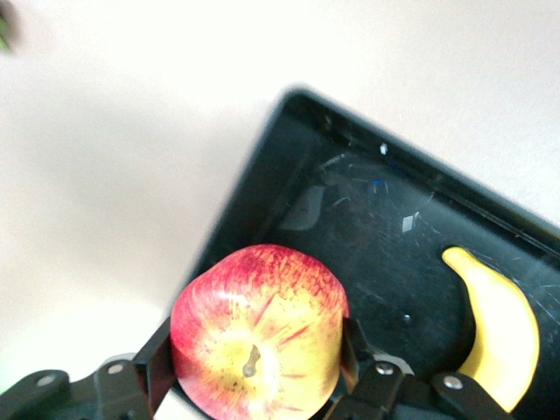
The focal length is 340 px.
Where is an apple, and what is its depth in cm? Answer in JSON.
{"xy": [257, 319], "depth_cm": 11.4}
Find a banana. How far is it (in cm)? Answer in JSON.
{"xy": [502, 359], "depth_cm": 23.7}
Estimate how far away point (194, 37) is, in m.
0.318
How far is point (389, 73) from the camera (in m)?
0.271
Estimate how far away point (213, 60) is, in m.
0.315
